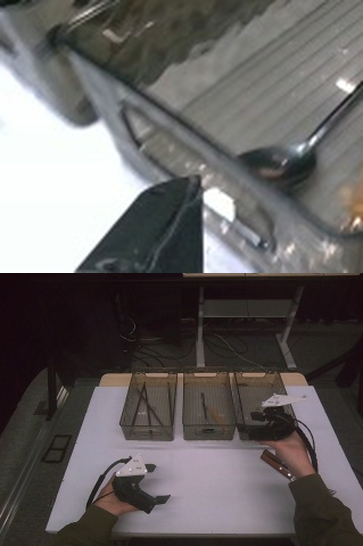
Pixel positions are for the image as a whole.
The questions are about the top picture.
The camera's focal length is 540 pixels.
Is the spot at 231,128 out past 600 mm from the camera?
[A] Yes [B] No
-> [B] No
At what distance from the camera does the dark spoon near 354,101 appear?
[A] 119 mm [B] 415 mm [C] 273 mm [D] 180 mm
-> [C] 273 mm
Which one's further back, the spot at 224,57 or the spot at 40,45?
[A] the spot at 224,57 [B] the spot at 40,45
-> [A] the spot at 224,57
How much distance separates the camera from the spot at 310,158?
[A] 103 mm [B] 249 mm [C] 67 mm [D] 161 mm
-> [B] 249 mm
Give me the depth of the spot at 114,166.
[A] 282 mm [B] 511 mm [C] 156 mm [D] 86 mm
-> [A] 282 mm
